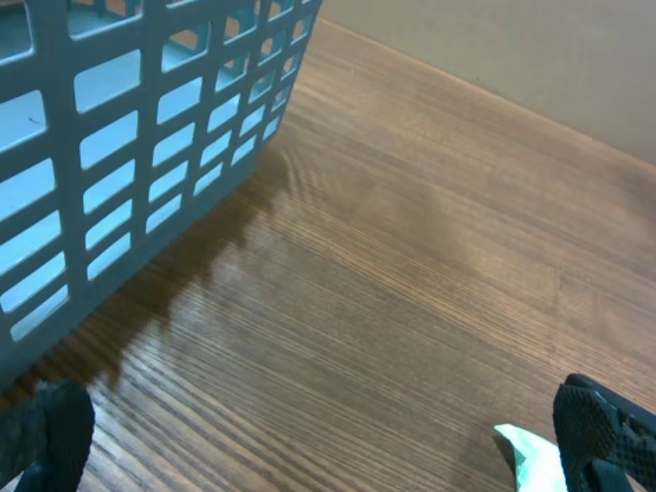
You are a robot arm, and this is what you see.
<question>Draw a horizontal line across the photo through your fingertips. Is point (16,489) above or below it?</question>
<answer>Point (16,489) appears below the fingertips in the photo.</answer>
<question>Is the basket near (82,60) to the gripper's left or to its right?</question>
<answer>Going by the photo, left.</answer>
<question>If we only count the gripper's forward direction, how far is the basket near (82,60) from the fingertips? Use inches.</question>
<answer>About 2.4 in.</answer>
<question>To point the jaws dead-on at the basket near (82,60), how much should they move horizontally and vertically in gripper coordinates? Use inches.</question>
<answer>You'd move 2.6 in left and 2.5 in up.</answer>
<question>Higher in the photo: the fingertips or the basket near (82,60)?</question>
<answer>In the photo, the basket near (82,60) appears higher than the fingertips.</answer>
